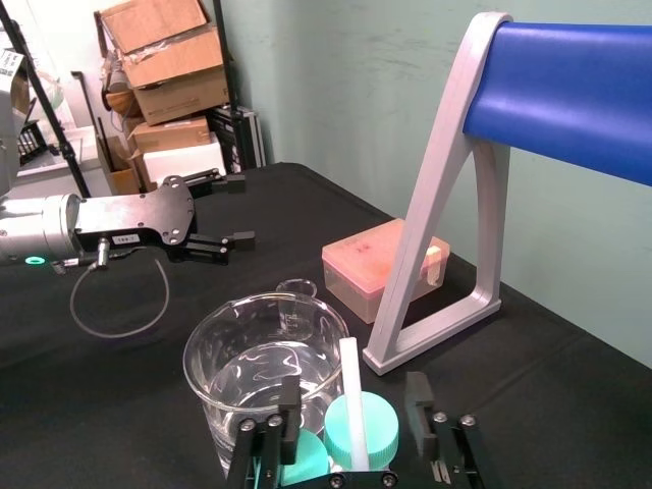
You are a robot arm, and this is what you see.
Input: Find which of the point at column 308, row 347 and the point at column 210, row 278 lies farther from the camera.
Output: The point at column 210, row 278.
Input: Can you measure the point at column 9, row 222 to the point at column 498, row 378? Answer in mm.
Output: Roughly 427 millimetres.
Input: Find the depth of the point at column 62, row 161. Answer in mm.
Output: Roughly 1078 millimetres.
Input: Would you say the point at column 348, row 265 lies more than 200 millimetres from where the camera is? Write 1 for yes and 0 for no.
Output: 1
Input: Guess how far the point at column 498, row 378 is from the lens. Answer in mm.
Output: Roughly 347 millimetres.
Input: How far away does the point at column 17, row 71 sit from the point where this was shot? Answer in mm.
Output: Roughly 242 millimetres.
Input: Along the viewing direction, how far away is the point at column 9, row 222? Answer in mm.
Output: Roughly 320 millimetres.
